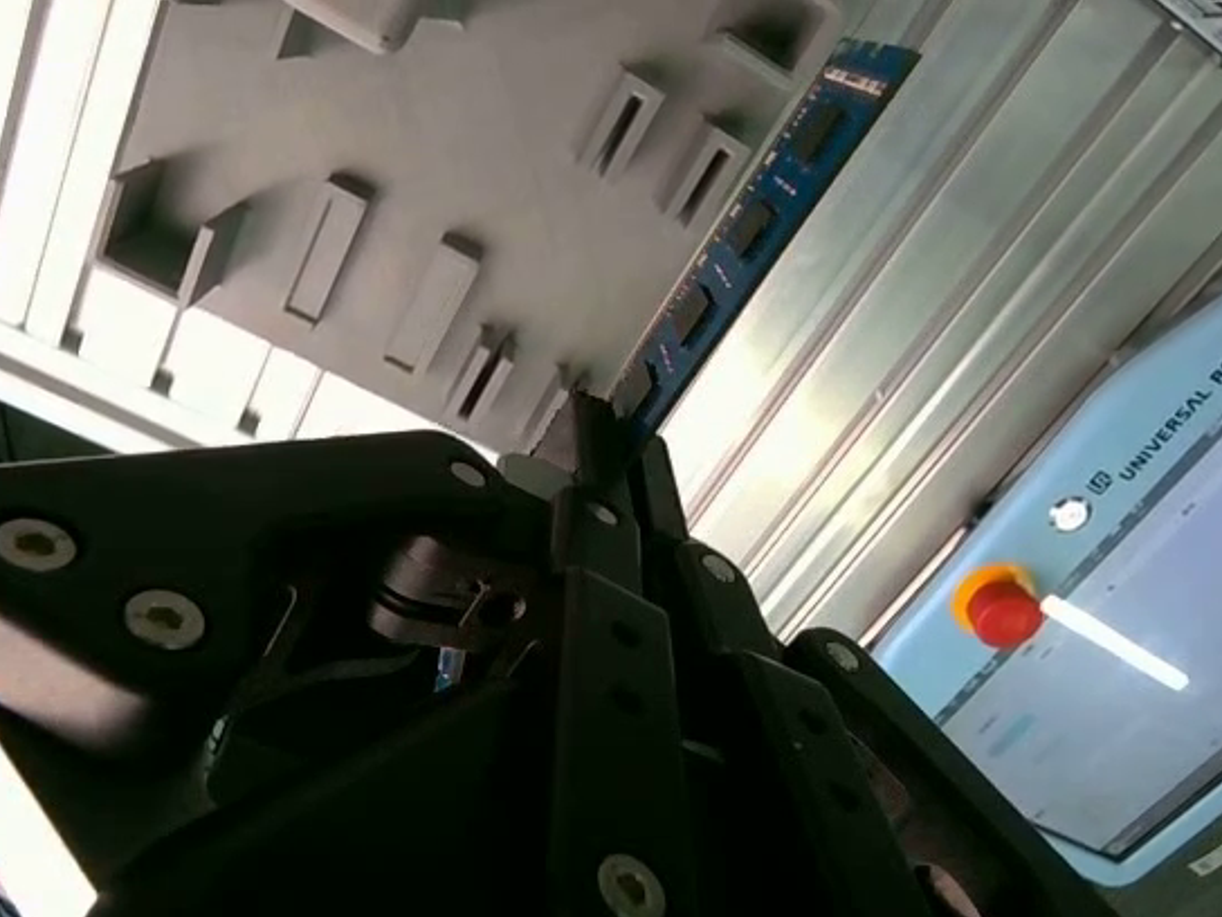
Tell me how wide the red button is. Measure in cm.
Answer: 2.7 cm
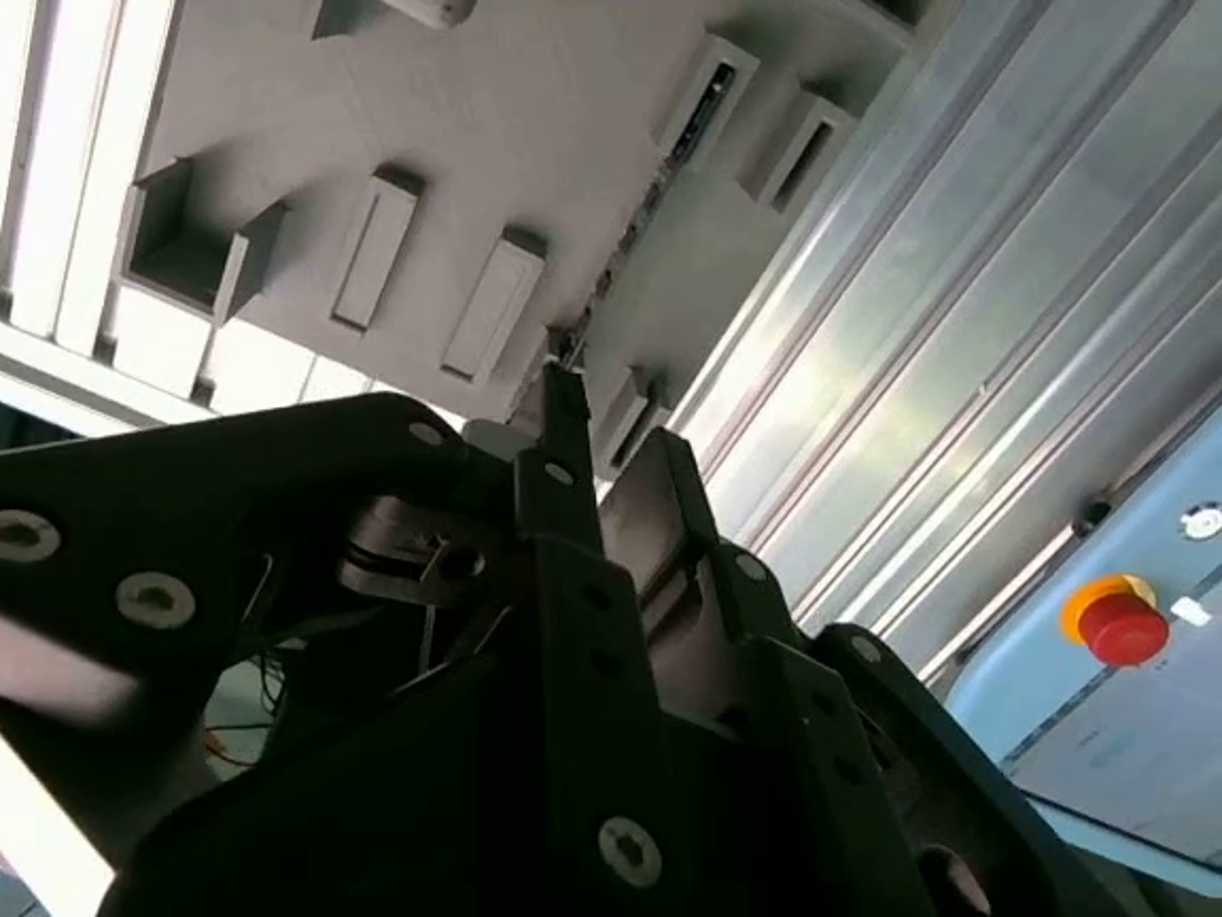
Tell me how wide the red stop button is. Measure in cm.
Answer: 3.0 cm
